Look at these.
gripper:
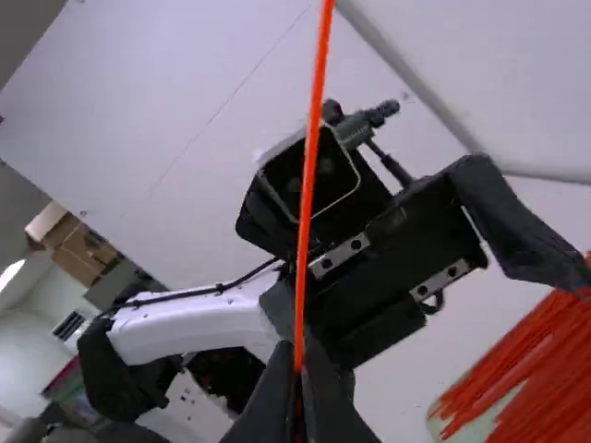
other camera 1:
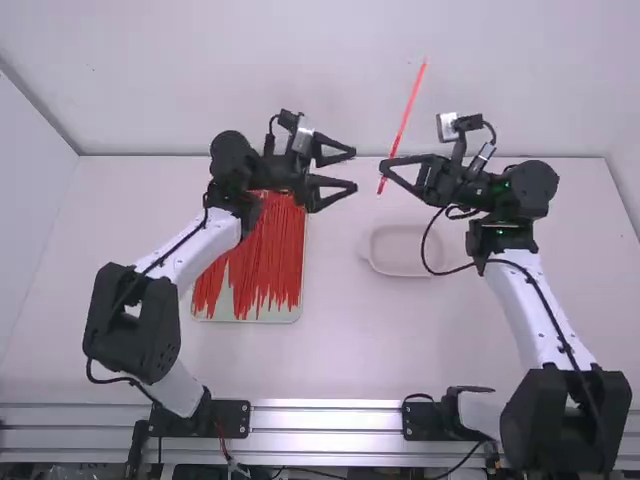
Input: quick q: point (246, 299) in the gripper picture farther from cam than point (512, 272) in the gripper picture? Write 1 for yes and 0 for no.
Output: 1
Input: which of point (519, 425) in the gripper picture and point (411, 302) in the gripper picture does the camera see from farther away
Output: point (519, 425) in the gripper picture
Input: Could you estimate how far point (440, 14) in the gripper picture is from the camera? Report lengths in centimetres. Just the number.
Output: 62.7
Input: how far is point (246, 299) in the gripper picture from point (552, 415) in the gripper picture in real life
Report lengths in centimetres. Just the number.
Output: 40.9
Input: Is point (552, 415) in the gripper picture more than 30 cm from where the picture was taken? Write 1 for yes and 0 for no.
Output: 1
